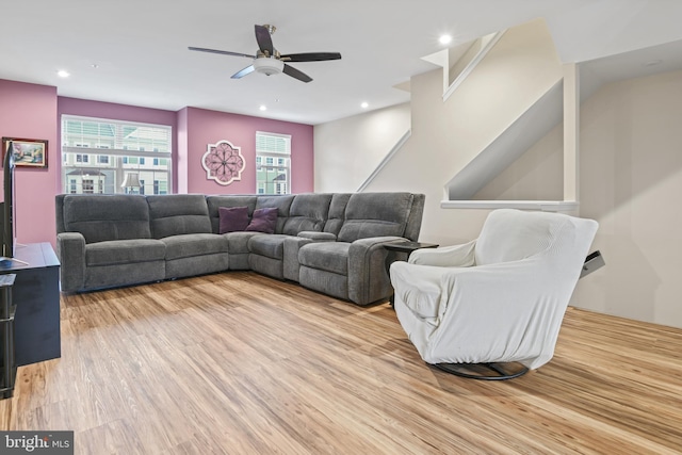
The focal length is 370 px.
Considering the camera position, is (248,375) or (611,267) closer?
(248,375)

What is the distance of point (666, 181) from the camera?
3.25 meters

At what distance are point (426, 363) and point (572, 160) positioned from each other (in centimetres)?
233

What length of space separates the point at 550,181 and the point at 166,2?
4069 mm

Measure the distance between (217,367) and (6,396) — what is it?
99 centimetres

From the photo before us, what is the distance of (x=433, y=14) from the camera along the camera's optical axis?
334 centimetres

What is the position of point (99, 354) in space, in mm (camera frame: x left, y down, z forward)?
(1546, 812, 2391)

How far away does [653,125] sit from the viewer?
10.8 ft

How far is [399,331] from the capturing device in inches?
110

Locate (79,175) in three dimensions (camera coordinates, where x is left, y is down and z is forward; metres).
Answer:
(4.44, -0.89, 6.33)

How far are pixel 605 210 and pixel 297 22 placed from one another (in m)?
3.45

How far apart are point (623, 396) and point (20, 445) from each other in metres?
2.74

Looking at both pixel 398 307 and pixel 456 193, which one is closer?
pixel 398 307

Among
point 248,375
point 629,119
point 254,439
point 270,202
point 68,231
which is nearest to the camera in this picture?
point 254,439

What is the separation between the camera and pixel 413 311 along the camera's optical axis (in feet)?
7.02

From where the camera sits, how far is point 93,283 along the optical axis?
12.8 ft

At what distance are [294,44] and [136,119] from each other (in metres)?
4.18

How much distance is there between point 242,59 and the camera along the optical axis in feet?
14.8

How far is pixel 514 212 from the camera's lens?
8.05 ft

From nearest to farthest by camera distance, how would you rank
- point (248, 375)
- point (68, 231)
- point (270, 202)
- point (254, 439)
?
point (254, 439), point (248, 375), point (68, 231), point (270, 202)

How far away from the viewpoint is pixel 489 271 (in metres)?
2.01

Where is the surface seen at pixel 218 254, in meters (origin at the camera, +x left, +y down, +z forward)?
(1.59, 0.35, 4.85)
